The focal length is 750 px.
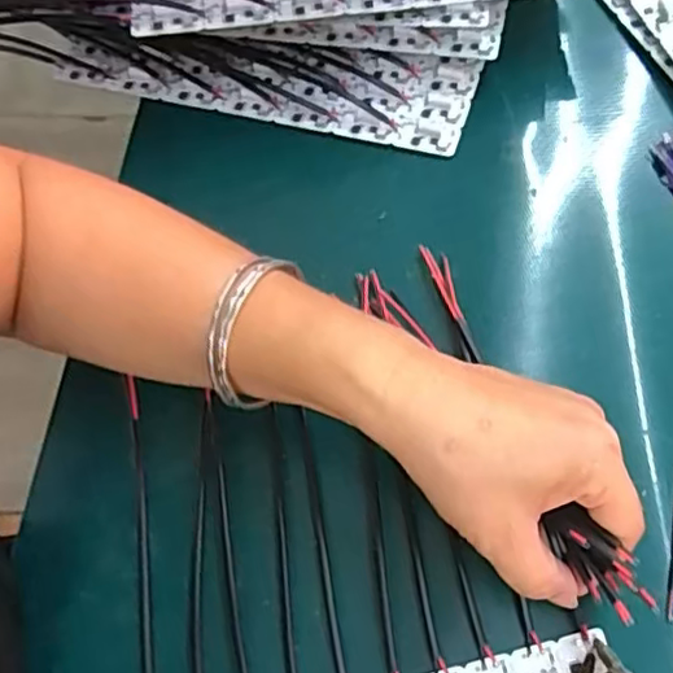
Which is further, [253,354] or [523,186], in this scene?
[523,186]

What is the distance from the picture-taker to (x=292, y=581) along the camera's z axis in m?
0.333

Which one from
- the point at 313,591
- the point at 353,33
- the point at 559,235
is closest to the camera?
the point at 313,591

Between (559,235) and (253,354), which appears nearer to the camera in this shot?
(253,354)

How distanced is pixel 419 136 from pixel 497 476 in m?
0.224

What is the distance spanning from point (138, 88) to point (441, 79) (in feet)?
0.584

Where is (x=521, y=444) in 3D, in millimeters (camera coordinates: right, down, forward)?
(67, 39, 260)

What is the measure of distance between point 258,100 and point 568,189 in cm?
18.3

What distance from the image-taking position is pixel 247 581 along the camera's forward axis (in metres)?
0.337

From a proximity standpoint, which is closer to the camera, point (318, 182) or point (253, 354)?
point (253, 354)

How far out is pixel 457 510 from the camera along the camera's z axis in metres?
0.268

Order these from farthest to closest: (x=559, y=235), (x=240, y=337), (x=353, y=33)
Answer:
(x=353, y=33) → (x=559, y=235) → (x=240, y=337)

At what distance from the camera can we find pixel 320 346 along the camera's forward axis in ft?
0.917

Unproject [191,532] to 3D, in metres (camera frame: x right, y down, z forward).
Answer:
(-0.064, 0.089, 0.352)

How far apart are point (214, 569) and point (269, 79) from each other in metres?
0.269

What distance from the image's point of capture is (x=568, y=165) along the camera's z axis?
39.0 cm

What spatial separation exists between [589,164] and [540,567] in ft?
0.733

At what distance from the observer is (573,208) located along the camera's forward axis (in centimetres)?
37.8

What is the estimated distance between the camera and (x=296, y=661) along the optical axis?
31.6cm

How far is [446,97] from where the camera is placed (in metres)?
0.421

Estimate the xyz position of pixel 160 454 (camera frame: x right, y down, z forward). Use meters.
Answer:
(-0.080, 0.056, 0.366)

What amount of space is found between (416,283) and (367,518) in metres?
0.122

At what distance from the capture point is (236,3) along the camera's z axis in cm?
39.7
